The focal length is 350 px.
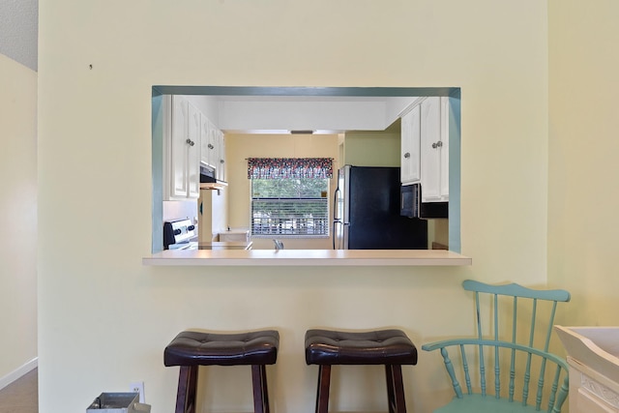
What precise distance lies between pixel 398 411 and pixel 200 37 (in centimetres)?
196

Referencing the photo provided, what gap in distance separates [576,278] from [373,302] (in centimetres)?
92

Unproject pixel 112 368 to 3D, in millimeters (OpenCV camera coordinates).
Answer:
(-993, 819, 1788)

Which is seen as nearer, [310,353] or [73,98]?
[310,353]

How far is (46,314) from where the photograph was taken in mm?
1763

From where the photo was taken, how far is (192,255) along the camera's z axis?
5.52ft

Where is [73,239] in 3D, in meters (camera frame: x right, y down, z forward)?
(-1.18, 0.16, 1.76)

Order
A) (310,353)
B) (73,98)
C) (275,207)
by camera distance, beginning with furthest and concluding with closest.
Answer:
(275,207), (73,98), (310,353)

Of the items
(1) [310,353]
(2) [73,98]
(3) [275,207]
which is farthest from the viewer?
(3) [275,207]

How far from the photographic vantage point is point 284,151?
5309mm

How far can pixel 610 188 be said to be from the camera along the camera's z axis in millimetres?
1380

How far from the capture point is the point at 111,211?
1.76 metres

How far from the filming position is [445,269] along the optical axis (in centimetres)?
183

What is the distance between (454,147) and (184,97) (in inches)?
69.3

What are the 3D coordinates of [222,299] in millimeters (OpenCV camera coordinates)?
(-443, 475, 1815)

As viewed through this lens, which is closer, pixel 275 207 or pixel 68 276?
pixel 68 276

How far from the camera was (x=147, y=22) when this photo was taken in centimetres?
174

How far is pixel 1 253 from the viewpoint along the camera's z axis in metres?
2.49

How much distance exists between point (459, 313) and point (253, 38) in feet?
5.72

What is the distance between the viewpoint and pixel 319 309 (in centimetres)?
183

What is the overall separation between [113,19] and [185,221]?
58.1 inches

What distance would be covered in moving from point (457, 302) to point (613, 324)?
62 cm

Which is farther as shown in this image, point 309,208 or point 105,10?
point 309,208
